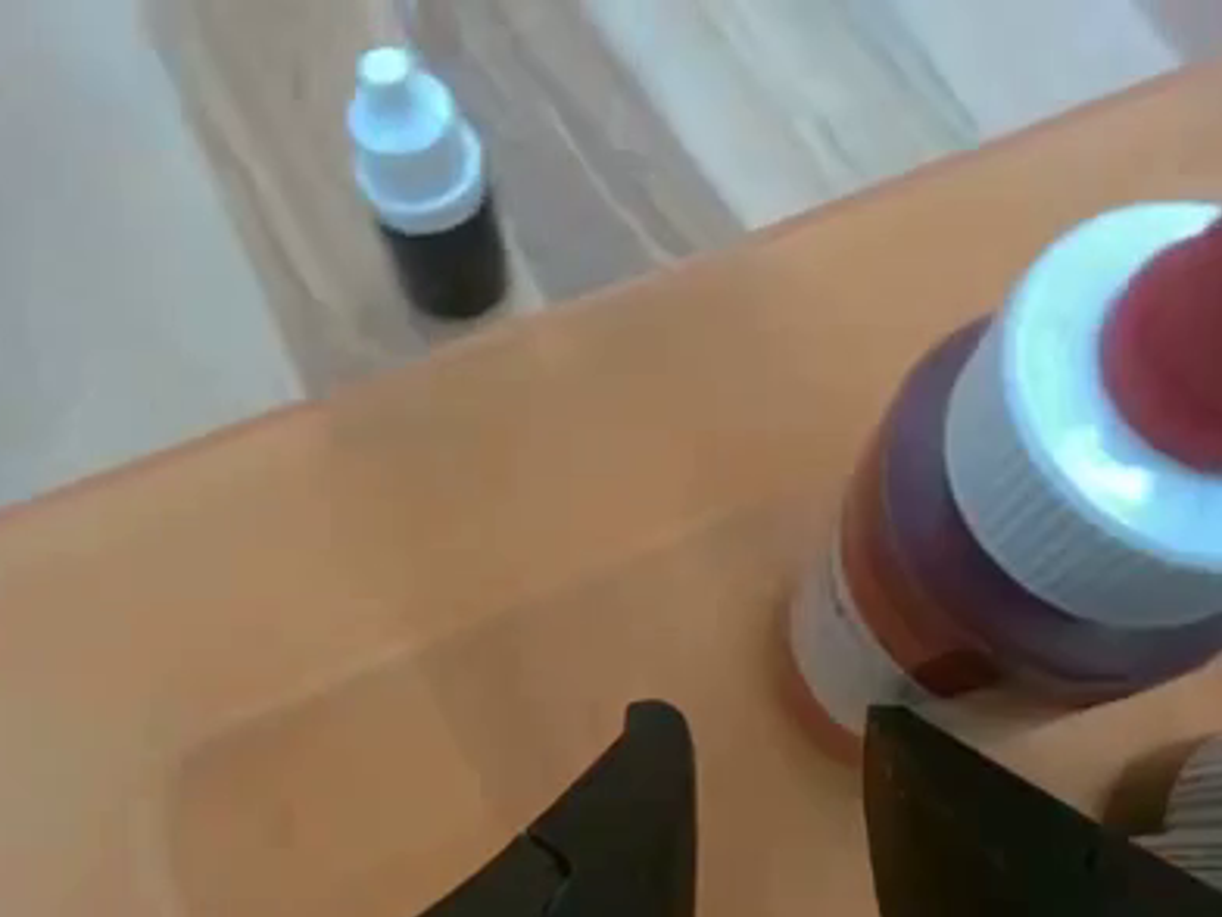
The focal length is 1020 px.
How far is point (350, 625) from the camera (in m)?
0.16
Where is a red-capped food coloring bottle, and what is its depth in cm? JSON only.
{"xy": [1139, 441], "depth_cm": 6.4}
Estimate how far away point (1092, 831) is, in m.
0.08
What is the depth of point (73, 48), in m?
0.19
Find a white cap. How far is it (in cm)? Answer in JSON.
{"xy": [419, 160], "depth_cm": 13.9}
